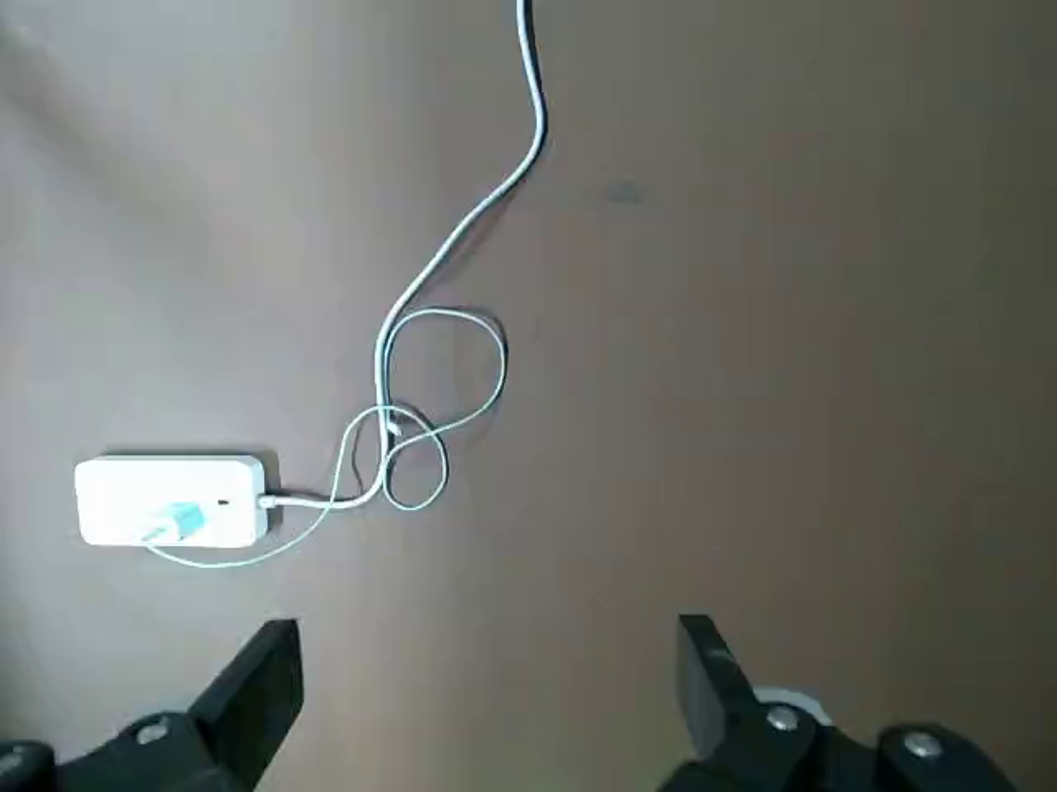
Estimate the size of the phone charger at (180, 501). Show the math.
Physical span ≈ 18.6 cm
Endpoints: (78, 501), (258, 501)
Apparent span = 258 - 78 = 180 px
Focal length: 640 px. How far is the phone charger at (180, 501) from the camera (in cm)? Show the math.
Depth = focal length · physical span / apparent span = 640 · 18.6 / 180 = 66.1 cm
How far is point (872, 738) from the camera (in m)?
0.653
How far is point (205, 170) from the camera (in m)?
0.610
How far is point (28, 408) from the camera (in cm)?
65.2
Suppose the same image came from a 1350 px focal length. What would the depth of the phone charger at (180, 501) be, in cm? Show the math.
Depth = focal length · physical span / apparent span = 1350 · 18.6 / 180 = 139.5 cm
